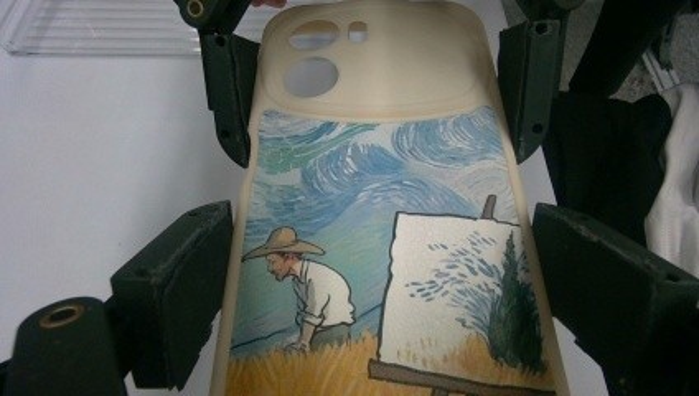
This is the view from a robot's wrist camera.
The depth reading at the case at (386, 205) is 9 centimetres.
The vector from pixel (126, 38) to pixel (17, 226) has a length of 15 centimetres.
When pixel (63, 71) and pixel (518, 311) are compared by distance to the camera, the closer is pixel (518, 311).
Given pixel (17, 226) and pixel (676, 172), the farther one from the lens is pixel (676, 172).
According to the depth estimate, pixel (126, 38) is 27 centimetres from the camera.
